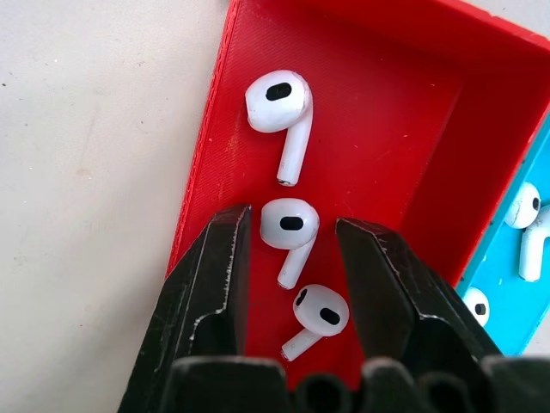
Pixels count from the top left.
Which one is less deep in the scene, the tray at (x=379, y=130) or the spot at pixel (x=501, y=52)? The spot at pixel (x=501, y=52)
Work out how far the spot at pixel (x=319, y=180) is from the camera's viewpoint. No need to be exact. Approximately 10 centimeters
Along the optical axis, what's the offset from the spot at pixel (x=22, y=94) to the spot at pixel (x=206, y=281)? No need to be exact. Approximately -2 centimeters
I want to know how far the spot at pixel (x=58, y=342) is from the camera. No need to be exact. Approximately 11 centimeters
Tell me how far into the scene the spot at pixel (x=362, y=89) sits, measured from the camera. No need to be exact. Approximately 9 centimeters
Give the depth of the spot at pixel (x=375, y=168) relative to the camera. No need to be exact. Approximately 10 centimeters
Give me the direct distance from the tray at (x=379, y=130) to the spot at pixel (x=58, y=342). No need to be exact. Approximately 12 centimeters
